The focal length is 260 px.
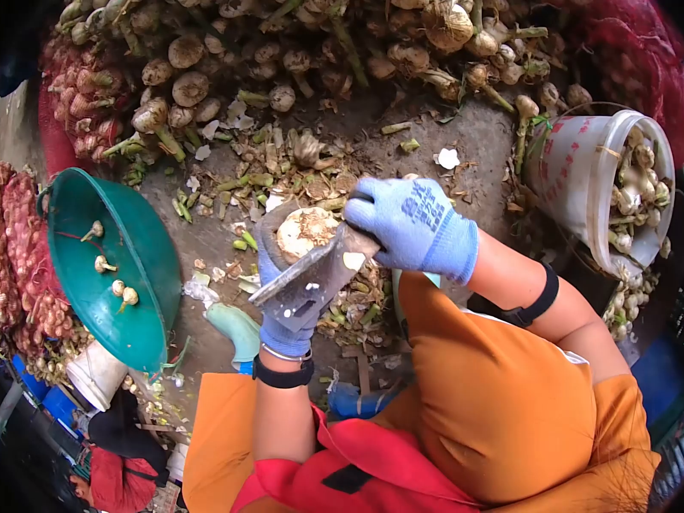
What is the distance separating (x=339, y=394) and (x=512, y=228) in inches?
19.07

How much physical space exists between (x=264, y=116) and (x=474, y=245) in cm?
40.7

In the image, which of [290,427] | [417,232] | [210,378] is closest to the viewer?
[417,232]

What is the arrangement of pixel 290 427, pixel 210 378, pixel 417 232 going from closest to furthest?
pixel 417 232 < pixel 290 427 < pixel 210 378

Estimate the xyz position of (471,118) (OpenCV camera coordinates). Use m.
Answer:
(0.230, -0.250, 0.383)

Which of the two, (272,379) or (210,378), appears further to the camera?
(210,378)

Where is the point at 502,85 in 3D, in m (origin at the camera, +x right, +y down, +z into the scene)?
(0.293, -0.319, 0.339)

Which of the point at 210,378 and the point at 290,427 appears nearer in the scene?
the point at 290,427

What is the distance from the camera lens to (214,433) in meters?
0.367

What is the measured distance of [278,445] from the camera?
250 millimetres

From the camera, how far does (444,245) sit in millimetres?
231

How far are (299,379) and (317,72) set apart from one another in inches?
17.69

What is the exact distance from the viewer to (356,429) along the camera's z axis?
0.222m

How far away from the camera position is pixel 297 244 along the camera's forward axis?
0.754 feet

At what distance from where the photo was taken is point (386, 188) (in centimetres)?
23.3

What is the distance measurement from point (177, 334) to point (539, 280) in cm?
84.5

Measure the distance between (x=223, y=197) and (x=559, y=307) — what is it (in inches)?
22.04

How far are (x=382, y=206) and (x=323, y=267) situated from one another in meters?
0.073

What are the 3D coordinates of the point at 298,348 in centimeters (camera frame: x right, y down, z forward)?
(-4.6, 9.6, 26.0)

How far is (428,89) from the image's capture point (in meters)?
0.365

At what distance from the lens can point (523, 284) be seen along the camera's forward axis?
0.727ft

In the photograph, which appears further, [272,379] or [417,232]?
[272,379]

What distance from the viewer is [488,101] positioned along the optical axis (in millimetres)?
360
